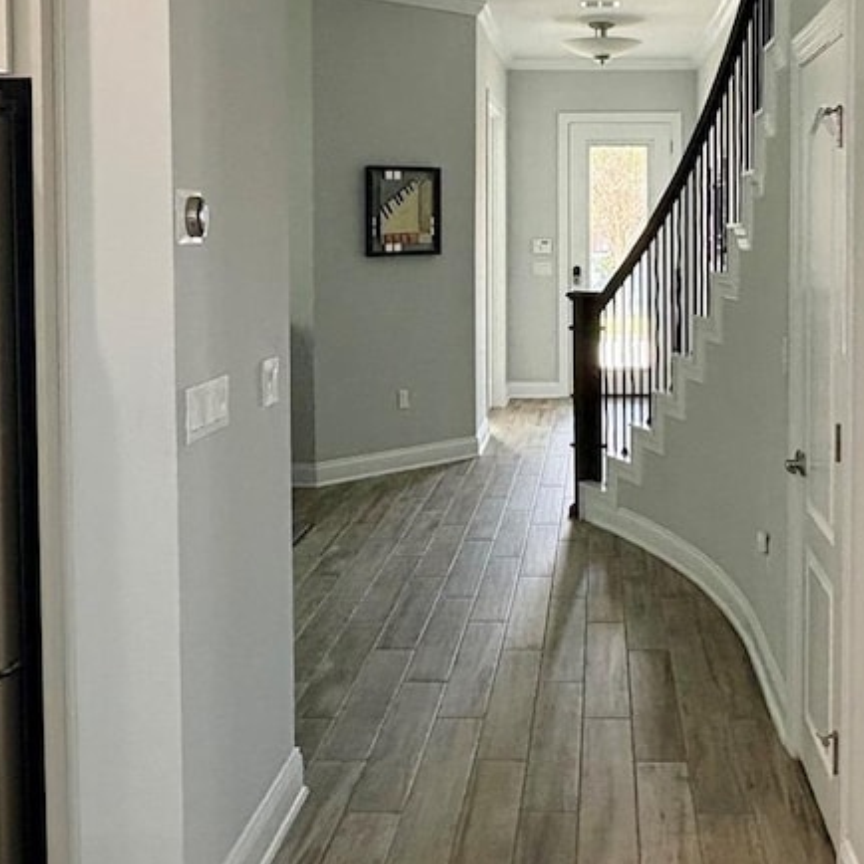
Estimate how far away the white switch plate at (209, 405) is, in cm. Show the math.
Edges: (227, 375), (186, 444)
True span ≈ 17.0 cm
Span in the image = √((227 - 186)² + (444 - 375)²) = 80 px
Focal length ≈ 1230 px
Depth = focal length · true span / span in the image = 1230 · 17.0 / 80 = 261.4 cm
